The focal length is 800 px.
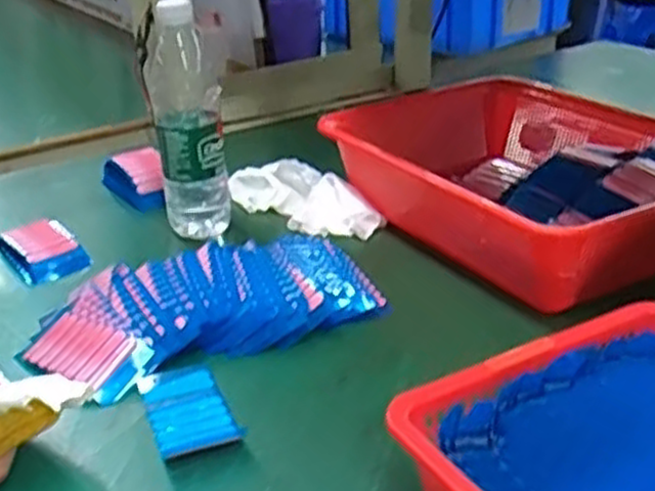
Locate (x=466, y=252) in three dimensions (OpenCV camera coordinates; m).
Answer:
(0.130, 0.007, 0.761)

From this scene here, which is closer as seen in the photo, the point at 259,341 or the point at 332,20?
the point at 259,341

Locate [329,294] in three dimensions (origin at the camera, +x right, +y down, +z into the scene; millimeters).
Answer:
(1, 40, 646)

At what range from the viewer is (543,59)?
5.135 feet

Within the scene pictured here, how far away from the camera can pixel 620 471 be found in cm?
40.2

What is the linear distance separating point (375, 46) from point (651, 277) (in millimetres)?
791

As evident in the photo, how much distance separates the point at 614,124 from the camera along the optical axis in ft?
2.85

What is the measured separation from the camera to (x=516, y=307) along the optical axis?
70.8cm

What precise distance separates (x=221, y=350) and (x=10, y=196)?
504 millimetres

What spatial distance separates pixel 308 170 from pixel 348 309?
0.35 m

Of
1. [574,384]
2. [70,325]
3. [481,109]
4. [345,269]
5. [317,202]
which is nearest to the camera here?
[574,384]

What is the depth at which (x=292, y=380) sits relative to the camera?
58.5 cm

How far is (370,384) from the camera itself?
0.57 meters

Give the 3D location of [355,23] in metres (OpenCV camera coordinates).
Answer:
(0.046, -0.381, 1.392)

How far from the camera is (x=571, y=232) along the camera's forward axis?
1.958 feet

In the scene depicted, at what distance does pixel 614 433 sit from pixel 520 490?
71 mm

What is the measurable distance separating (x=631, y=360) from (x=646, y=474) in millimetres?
107

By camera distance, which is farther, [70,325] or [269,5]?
[269,5]

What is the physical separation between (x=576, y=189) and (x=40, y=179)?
672mm

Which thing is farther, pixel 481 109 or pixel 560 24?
pixel 560 24

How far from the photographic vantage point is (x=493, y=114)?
97.6cm

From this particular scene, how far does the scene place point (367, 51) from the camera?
138.0 centimetres

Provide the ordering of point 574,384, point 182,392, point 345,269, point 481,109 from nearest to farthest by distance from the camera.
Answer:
point 574,384 → point 182,392 → point 345,269 → point 481,109
